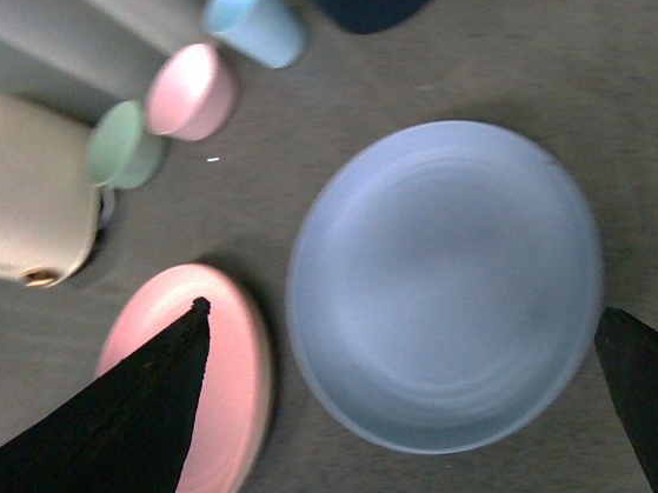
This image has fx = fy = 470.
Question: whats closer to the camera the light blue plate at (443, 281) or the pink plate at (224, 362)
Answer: The closer one is the light blue plate.

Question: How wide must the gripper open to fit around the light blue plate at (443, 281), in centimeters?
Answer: That'd be about 22 centimeters.

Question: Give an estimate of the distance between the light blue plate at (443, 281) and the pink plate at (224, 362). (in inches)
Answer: Around 8 inches.

